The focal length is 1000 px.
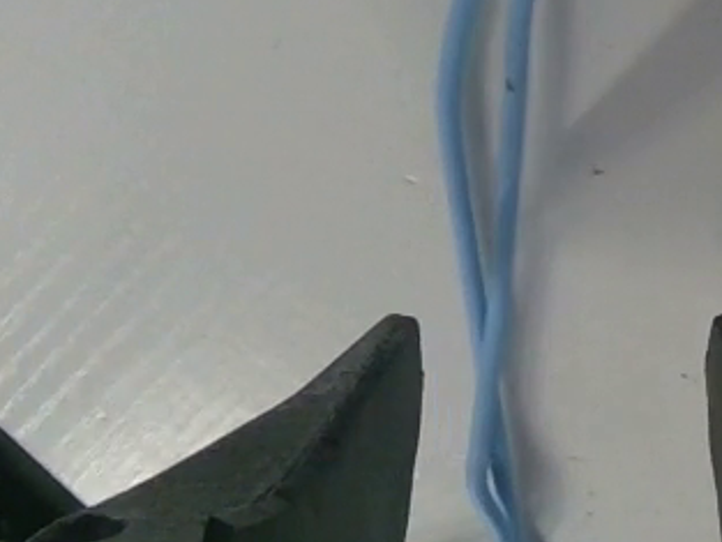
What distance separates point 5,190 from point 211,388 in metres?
0.052

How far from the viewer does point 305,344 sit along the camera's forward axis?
0.611ft

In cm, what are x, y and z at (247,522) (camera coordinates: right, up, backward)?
(-0.8, -1.9, -7.9)

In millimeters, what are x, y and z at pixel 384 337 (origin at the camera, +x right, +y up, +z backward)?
(4, -9, -134)

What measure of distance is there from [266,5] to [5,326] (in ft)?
0.275

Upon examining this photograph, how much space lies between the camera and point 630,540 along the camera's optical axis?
0.574 feet

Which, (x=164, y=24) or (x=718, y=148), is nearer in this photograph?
(x=718, y=148)

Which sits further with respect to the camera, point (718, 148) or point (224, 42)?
point (224, 42)

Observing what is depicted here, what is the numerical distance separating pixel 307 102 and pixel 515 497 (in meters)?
0.079

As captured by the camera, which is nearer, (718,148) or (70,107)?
(718,148)

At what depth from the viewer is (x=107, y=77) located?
0.184m

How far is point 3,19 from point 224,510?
0.132 meters

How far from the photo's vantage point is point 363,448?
0.109 meters

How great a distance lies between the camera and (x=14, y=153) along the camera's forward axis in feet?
0.640

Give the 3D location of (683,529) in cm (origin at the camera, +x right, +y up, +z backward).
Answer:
(5.7, -4.6, -17.1)

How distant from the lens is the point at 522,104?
158 millimetres

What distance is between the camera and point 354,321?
7.14 inches

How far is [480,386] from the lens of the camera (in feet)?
0.574

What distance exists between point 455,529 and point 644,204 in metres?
0.072

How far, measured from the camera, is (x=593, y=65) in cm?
15.2

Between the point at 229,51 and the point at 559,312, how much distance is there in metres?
0.071
